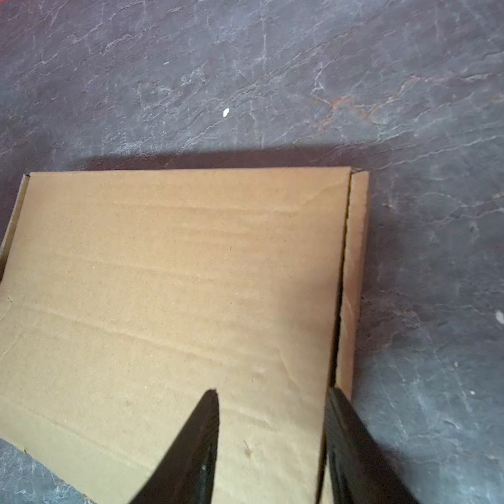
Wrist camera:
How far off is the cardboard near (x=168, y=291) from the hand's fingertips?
9.4cm
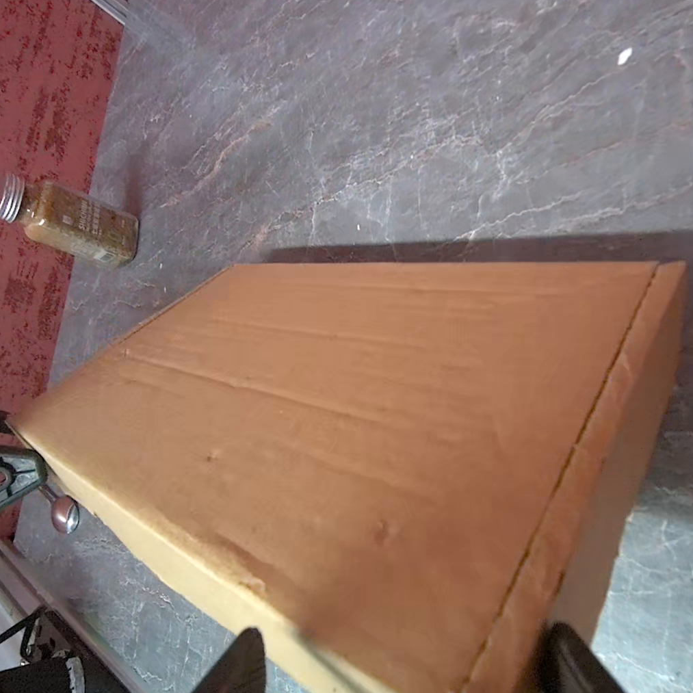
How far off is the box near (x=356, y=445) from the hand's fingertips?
6.0cm
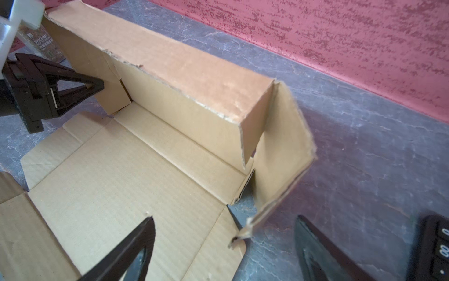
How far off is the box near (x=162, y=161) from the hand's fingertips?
19.0cm
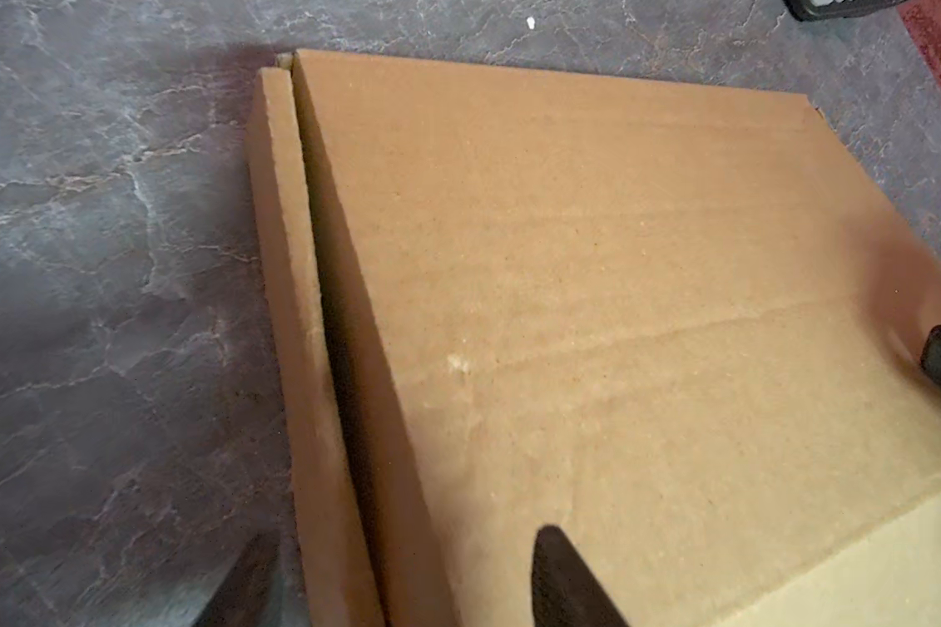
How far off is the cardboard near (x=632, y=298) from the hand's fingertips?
10.6cm
